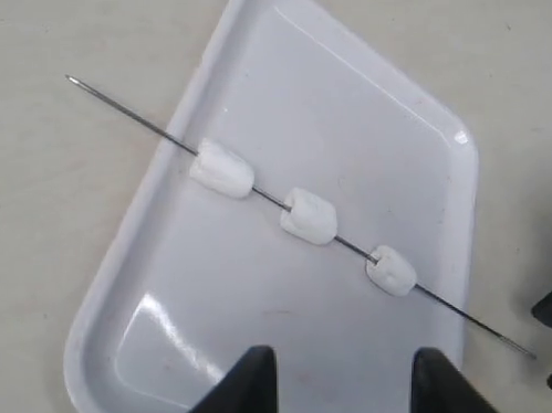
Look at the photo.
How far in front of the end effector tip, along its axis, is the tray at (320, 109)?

22.0cm.

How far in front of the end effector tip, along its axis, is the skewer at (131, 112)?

14.6cm.

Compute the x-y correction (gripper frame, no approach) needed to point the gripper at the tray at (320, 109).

Left: 1.4cm, up: 3.2cm.

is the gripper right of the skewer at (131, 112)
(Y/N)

Y.

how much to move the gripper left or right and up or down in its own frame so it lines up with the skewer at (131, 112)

Left: 9.5cm, up: 4.0cm.

